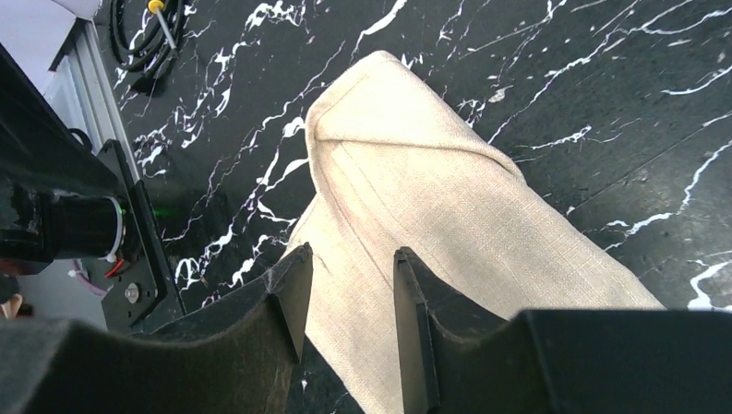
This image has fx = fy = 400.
point (63, 73) distance from viewpoint (cm): 53.7
point (80, 10) camera depth (cm): 49.3
point-to-point distance point (528, 201)–point (283, 381) (cm): 13.5
depth of point (652, 212) (cm): 16.9
camera depth of point (283, 381) (cm): 10.3
additional distance point (36, 146) beyond point (544, 384) (cm): 12.7
